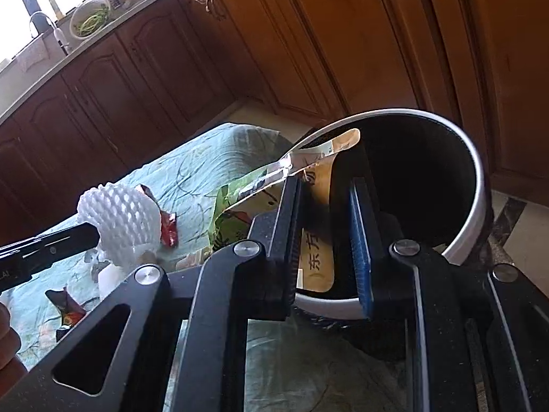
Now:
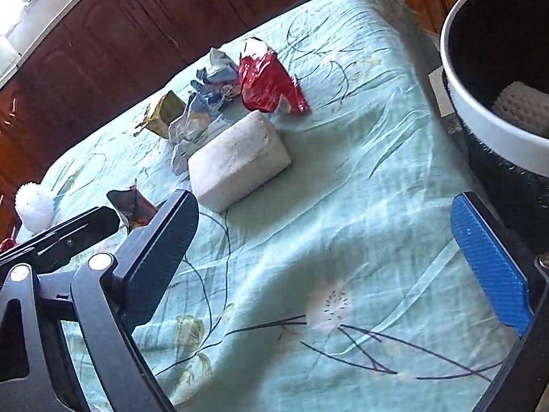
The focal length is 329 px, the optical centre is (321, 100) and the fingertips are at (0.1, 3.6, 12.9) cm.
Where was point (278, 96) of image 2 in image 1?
[156, 233]
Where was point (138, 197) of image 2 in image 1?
[68, 297]
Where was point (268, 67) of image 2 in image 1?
[146, 212]
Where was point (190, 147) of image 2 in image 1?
[100, 264]
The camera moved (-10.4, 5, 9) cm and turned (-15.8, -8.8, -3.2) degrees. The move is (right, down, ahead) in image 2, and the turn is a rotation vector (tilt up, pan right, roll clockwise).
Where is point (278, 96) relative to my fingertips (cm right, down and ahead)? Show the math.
Match in image 1: (156, 233)
Lens distortion: too large to triangulate
Depth by eye ~ 27.8 cm
Right of the camera = (x - centre x) * depth / focal length = (278 - 321) * 27.8 / 329 = -3.6 cm
Down from the camera = (y - centre y) * depth / focal length = (96 - 100) * 27.8 / 329 = -0.3 cm
Offset = (right, down, depth) - fingertips = (-3.6, -0.3, 27.8) - (0.1, 3.6, 12.9) = (-3.7, -3.9, 14.9) cm
Would closing now pinch that exact spot? no
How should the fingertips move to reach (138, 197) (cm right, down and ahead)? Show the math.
Match in image 1: (68, 297)
Lens distortion: too large to triangulate
Depth by eye ~ 25.1 cm
Right of the camera ~ -16.4 cm
Down from the camera ~ 8.7 cm
Offset = (right, down, depth) - fingertips = (-16.4, 8.7, 25.1) - (0.1, 3.6, 12.9) = (-16.5, 5.1, 12.2) cm
Would closing now pinch that exact spot? no
